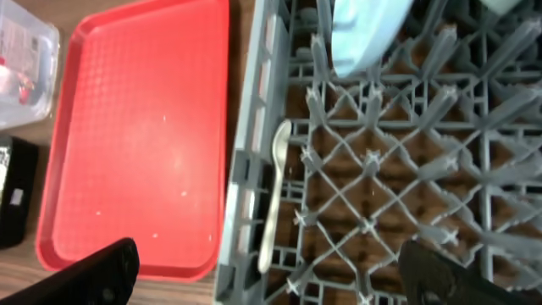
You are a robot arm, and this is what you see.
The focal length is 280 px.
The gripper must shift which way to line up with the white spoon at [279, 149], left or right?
Right
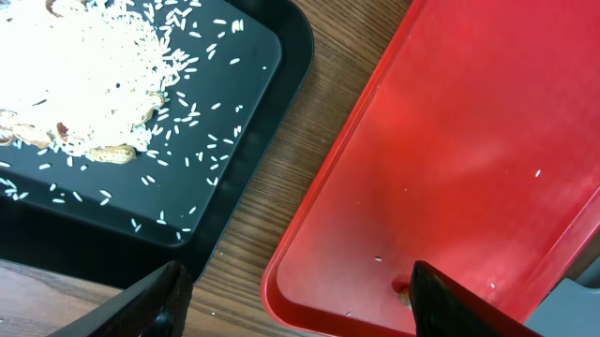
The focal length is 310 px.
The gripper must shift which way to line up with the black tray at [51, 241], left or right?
Left
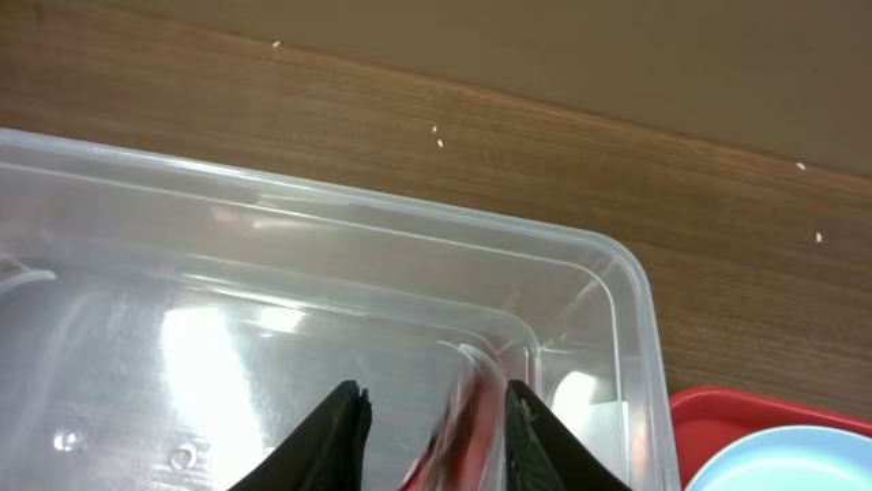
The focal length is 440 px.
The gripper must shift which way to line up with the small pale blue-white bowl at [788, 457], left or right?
Right
